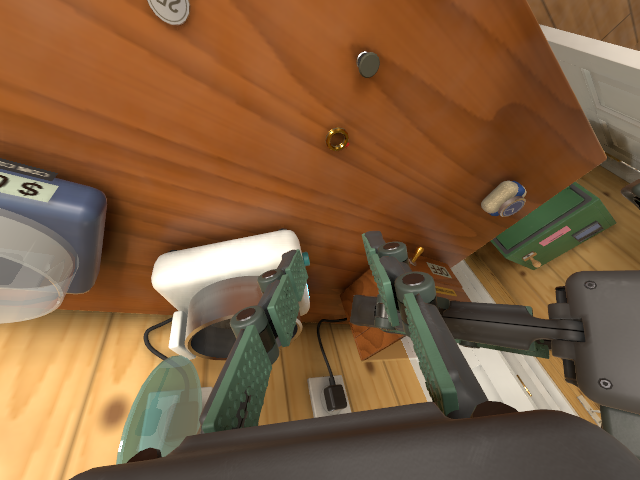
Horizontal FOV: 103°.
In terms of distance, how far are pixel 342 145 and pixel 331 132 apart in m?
0.019

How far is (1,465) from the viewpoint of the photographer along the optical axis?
0.842 ft

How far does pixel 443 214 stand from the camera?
38.2 cm

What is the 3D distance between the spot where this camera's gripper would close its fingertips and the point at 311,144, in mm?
139

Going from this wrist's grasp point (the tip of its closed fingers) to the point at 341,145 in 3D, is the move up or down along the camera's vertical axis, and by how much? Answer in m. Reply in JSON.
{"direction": "up", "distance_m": 0.112}

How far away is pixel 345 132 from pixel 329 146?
2.0 cm

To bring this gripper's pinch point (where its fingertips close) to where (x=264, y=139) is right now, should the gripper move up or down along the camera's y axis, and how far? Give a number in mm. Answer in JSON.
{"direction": "up", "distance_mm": 111}

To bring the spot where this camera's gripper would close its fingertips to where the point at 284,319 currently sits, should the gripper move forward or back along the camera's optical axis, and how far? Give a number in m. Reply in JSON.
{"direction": "back", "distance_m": 0.040}

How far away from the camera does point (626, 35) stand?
113.9 centimetres

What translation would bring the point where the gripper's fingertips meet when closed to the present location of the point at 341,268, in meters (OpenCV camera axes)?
(0.027, 0.029, 0.261)

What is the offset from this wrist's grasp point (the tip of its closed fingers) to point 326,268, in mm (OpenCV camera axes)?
(1, 28, 250)

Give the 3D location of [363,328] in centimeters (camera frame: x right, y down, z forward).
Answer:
(7.2, 14.6, 42.3)

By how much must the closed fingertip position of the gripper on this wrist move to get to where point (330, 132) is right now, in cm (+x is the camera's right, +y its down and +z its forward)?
(0.1, -11.9, 7.0)

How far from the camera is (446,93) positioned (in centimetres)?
24.2

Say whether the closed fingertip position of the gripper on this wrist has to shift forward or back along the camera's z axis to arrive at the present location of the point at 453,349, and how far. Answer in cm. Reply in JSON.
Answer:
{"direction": "back", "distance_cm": 9.1}

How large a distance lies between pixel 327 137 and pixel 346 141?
2.0 centimetres

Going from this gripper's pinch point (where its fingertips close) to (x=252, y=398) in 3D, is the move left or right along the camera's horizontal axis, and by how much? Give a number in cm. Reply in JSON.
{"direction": "left", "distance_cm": 3.3}

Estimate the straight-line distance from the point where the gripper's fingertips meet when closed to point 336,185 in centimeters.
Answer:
15.0

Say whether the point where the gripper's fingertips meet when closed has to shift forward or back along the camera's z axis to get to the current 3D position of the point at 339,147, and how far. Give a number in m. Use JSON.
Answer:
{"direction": "forward", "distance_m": 0.084}

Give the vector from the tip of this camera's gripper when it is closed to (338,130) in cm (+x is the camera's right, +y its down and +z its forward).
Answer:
(0.8, -12.1, 6.9)
